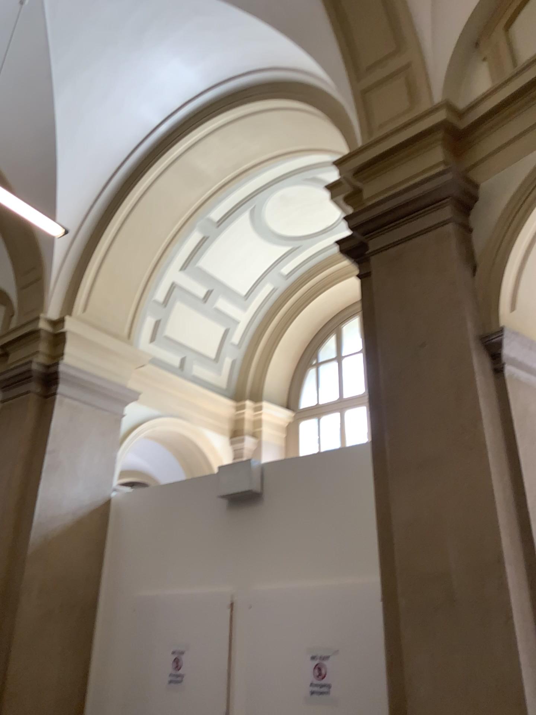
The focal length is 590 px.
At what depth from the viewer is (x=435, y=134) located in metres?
3.81

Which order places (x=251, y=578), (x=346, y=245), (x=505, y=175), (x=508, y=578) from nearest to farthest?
1. (x=508, y=578)
2. (x=505, y=175)
3. (x=346, y=245)
4. (x=251, y=578)

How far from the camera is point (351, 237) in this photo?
4.00 m

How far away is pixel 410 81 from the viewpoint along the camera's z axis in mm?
4035

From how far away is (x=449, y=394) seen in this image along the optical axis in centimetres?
313

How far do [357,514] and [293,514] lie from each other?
1.99ft

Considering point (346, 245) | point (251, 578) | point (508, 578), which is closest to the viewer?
point (508, 578)

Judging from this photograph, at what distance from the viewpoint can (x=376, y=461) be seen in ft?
10.7

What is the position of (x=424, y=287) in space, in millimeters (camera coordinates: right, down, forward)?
(905, -396, 3455)

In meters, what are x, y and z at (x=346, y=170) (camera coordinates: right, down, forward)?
(0.55, -1.32, 4.21)

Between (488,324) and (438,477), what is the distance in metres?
0.93

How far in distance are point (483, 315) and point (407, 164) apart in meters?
1.19

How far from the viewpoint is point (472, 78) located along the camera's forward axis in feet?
13.1

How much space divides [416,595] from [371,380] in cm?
124

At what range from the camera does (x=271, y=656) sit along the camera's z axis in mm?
4418

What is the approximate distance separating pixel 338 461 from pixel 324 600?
1.03 metres

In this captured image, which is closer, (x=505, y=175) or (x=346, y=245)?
(x=505, y=175)

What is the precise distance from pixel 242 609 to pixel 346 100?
398cm

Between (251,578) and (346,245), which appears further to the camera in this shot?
(251,578)

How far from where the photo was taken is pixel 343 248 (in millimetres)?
4117

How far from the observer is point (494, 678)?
8.23ft

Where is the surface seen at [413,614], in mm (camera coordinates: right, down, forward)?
(687, 1234, 2824)
